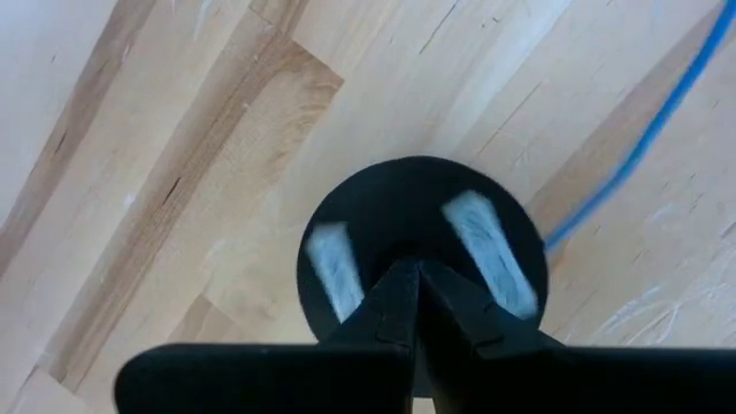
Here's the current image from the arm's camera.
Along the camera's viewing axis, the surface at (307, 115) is 0.128 meters out.
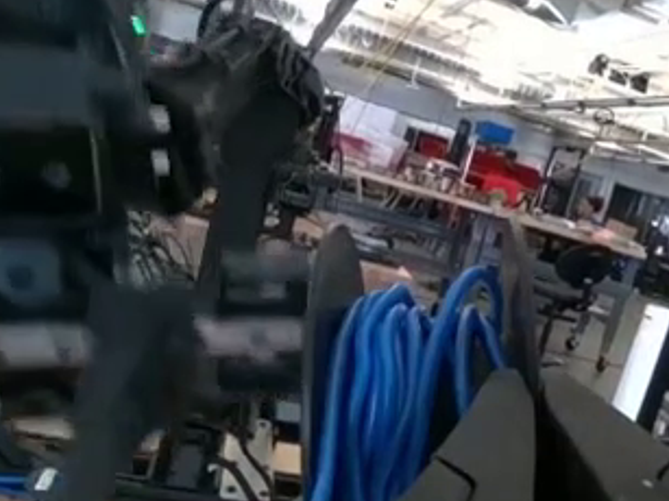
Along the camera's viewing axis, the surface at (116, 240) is 0.247 meters out.
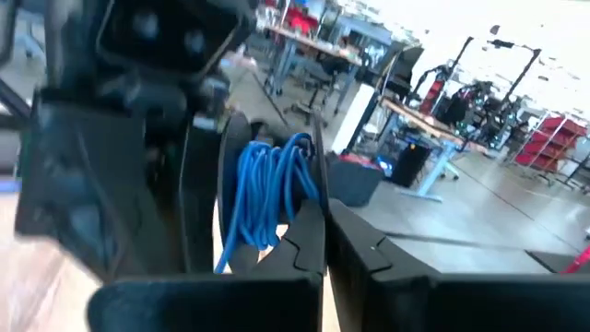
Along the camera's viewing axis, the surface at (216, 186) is 0.119 meters out.
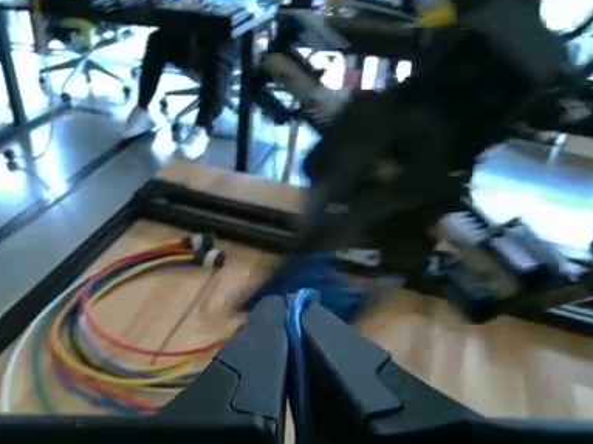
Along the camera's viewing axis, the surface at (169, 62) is 2.707 meters out.
